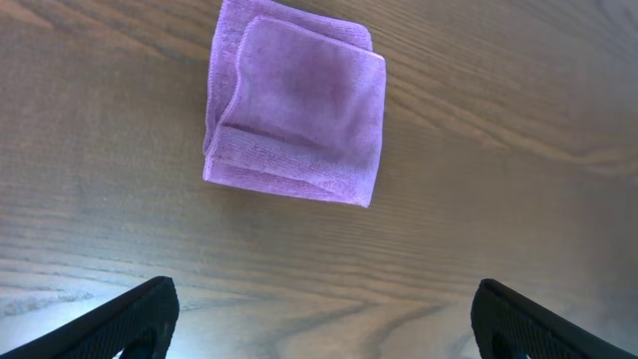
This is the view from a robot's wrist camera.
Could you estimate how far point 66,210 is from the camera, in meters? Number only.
0.220
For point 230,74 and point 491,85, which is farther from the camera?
point 491,85
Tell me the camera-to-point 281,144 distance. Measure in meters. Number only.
0.246
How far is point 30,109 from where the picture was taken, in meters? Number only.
0.219
